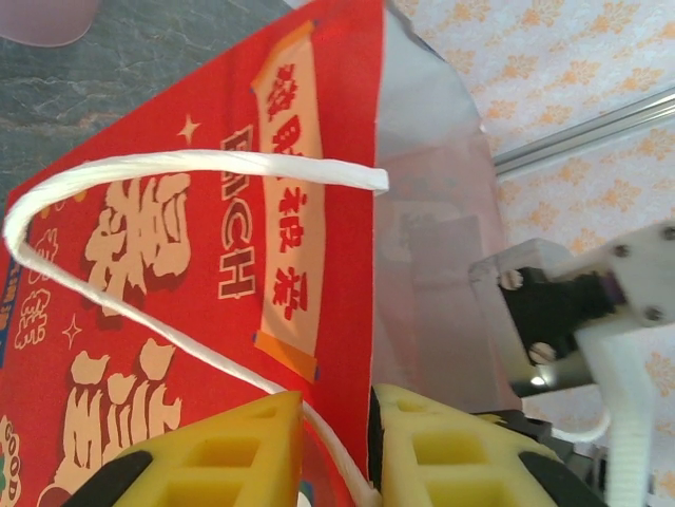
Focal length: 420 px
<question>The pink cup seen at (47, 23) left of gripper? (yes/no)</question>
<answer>yes</answer>
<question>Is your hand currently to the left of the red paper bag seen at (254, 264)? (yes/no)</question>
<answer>no</answer>
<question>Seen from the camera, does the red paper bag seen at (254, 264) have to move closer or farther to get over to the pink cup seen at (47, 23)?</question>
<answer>farther</answer>
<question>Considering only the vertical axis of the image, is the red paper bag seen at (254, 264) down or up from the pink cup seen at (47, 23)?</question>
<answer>down</answer>
